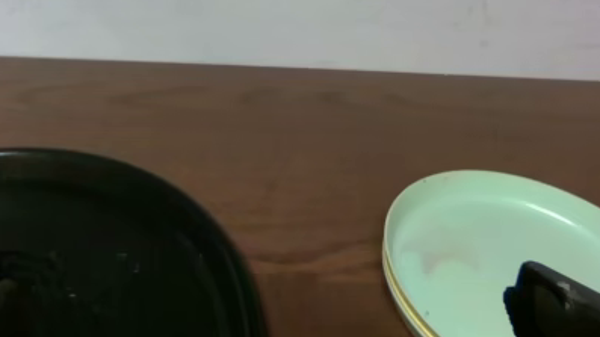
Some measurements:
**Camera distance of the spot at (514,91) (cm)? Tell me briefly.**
Along the camera's viewing axis, the spot at (514,91) is 59.1 cm out.

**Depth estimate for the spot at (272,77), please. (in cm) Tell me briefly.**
Measured from the camera, the spot at (272,77) is 56.5 cm away.

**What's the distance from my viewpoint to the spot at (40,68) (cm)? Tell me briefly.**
In camera coordinates, the spot at (40,68) has a depth of 53.2 cm.

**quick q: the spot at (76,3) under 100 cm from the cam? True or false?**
true

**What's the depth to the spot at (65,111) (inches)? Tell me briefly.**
The distance from the camera to the spot at (65,111) is 18.2 in.

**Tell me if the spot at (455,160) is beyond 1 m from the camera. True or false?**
false

